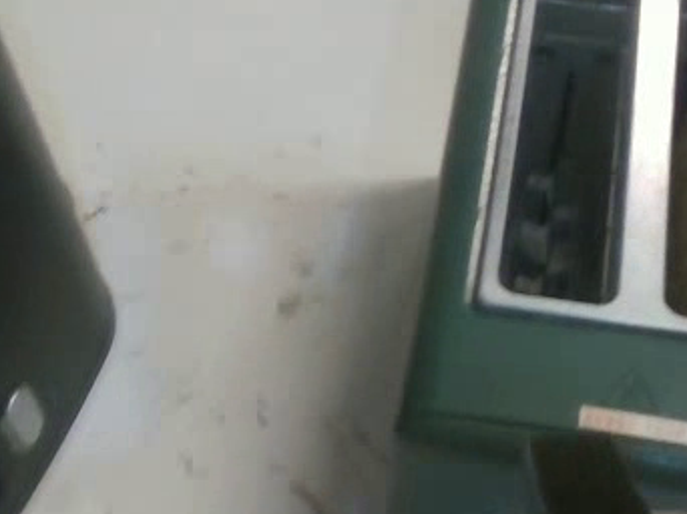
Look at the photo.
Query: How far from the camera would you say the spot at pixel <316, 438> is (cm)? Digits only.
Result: 49.2
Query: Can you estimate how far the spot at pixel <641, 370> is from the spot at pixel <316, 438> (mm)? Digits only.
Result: 191
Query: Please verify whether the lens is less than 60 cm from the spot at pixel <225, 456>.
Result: Yes.
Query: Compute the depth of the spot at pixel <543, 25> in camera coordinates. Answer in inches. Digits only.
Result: 17.2
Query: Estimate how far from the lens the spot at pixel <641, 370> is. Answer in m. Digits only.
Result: 0.330
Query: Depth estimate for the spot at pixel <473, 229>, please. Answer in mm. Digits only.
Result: 360
